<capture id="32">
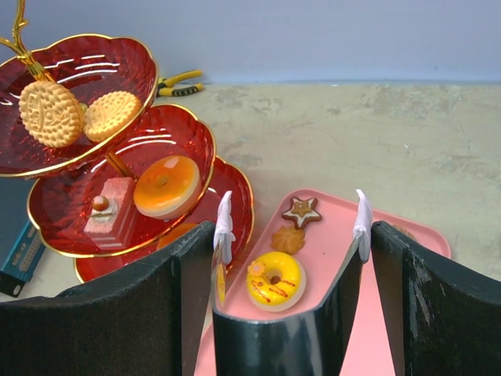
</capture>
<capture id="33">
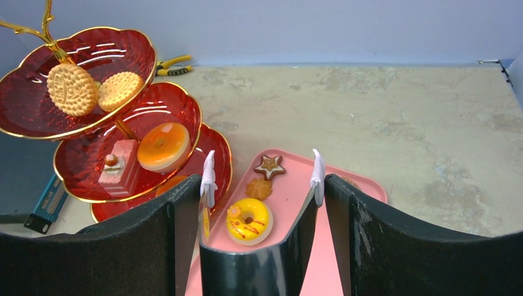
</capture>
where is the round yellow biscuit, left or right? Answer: left
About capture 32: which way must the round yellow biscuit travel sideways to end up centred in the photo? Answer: right
